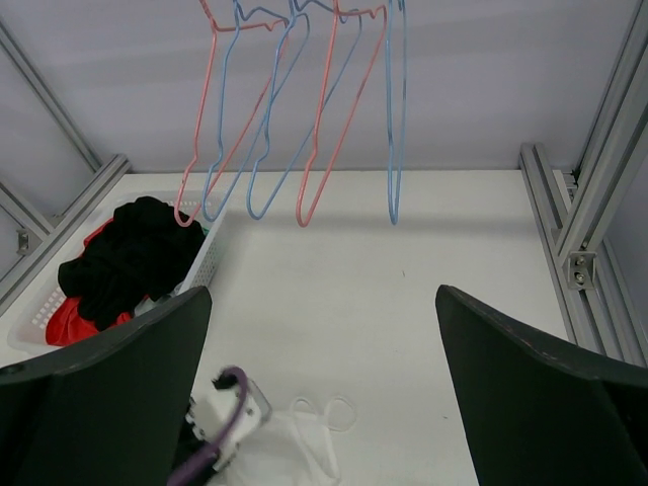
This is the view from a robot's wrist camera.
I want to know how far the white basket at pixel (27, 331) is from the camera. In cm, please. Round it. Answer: 61 cm
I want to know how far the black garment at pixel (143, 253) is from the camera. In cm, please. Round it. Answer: 59 cm
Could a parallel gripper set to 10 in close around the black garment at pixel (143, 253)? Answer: yes
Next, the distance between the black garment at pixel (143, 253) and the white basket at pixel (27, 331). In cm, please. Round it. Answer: 23 cm
